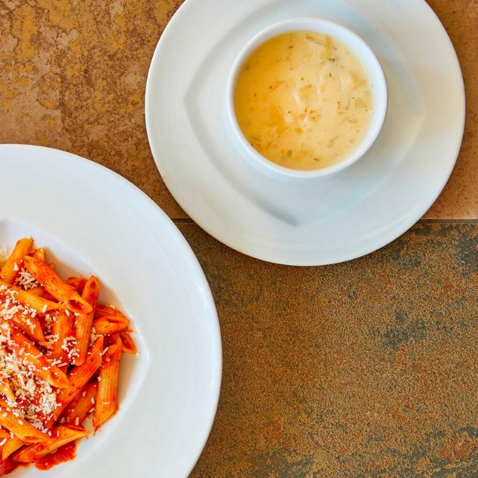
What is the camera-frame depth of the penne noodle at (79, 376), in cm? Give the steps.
Edge pixels: (102, 349), (47, 422)
Real span parallel to the image plane ~ 5.4 cm
Apparent span = sqrt((102 - 47)**2 + (422 - 349)**2) = 91 px
Focal length ~ 1450 px
Depth = focal length * real span / apparent span = 1450 * 5.4 / 91 = 86.0 cm
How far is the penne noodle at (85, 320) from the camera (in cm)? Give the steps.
Edge pixels: (93, 275), (75, 365)
Real span parallel to the image plane ~ 5.4 cm
Apparent span = sqrt((93 - 75)**2 + (365 - 275)**2) = 92 px
Depth = focal length * real span / apparent span = 1450 * 5.4 / 92 = 85.1 cm
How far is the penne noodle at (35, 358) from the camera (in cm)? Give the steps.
Edge pixels: (9, 331), (66, 387)
Real span parallel to the image plane ~ 4.7 cm
Apparent span = sqrt((66 - 9)**2 + (387 - 331)**2) = 80 px
Depth = focal length * real span / apparent span = 1450 * 4.7 / 80 = 85.2 cm
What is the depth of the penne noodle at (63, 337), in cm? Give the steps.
Edge pixels: (66, 309), (60, 364)
Real span parallel to the image plane ~ 3.3 cm
Apparent span = sqrt((66 - 60)**2 + (364 - 309)**2) = 55 px
Depth = focal length * real span / apparent span = 1450 * 3.3 / 55 = 87.0 cm
